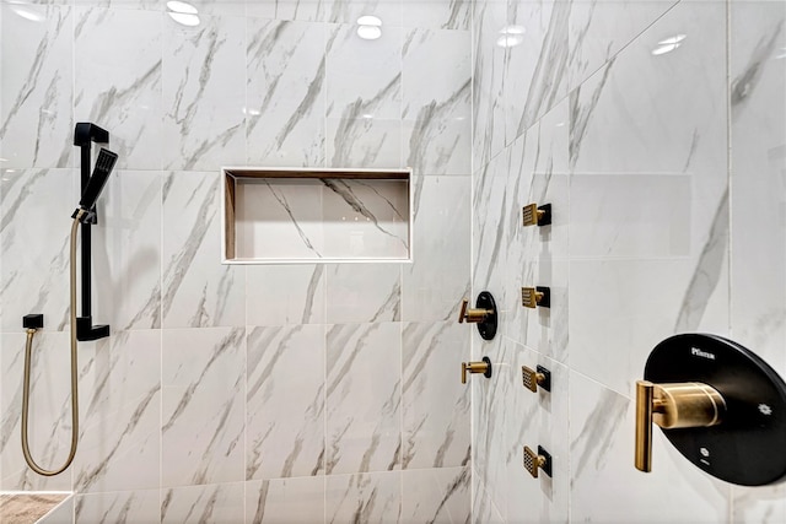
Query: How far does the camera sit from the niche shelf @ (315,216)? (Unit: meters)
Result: 1.674 meters
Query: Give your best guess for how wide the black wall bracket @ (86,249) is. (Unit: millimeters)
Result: 52 millimeters
